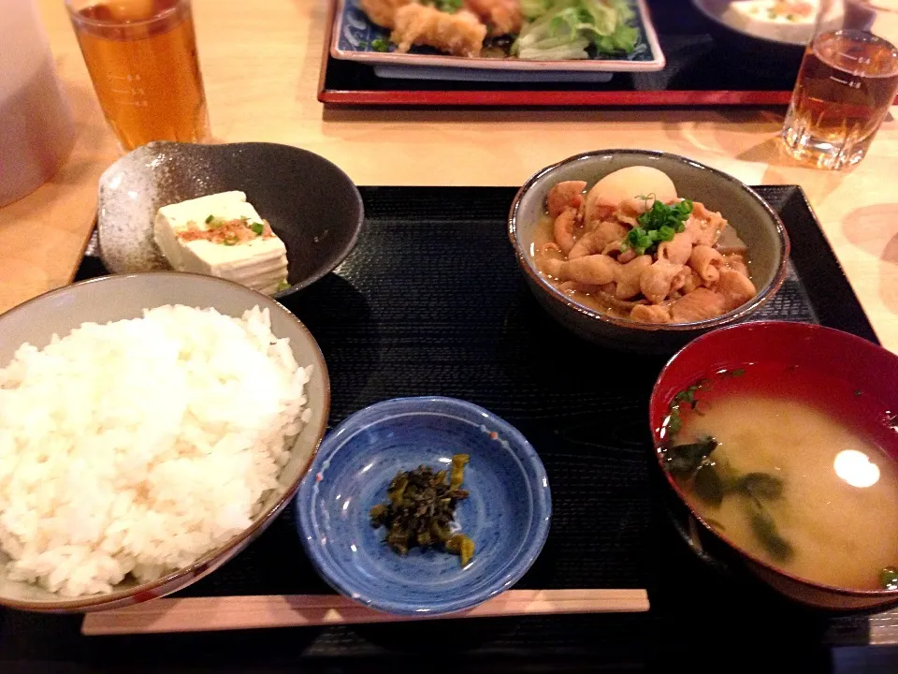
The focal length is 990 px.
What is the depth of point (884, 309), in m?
0.476
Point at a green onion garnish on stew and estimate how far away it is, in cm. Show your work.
Location: (657, 226)
Opposite edges: (622, 251), (690, 201)
Size in pixels = sqrt((690 - 622)^2 + (251 - 201)^2) = 84 px
Actual size: about 3.8 cm
Depth = focal length * actual size / size in pixels = 990 * 3.8 / 84 = 44.8 cm
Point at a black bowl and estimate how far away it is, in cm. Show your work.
Location: (226, 168)
Opposite edges: (99, 196), (363, 209)
Size in pixels = sqrt((363 - 99)^2 + (209 - 196)^2) = 264 px
Actual size: about 12.9 cm
Depth = focal length * actual size / size in pixels = 990 * 12.9 / 264 = 48.4 cm
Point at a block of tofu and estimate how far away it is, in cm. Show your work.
Location: (222, 241)
Opposite edges: (156, 215), (286, 266)
Size in pixels = sqrt((286 - 156)^2 + (266 - 215)^2) = 140 px
Actual size: about 6.5 cm
Depth = focal length * actual size / size in pixels = 990 * 6.5 / 140 = 46.0 cm
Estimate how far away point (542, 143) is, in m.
0.578
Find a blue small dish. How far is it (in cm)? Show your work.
Location: (479, 516)
Opposite edges: (297, 514), (550, 497)
Size in pixels = sqrt((550 - 297)^2 + (514 - 497)^2) = 254 px
Actual size: about 9.9 cm
Depth = focal length * actual size / size in pixels = 990 * 9.9 / 254 = 38.6 cm
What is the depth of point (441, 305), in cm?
47.3
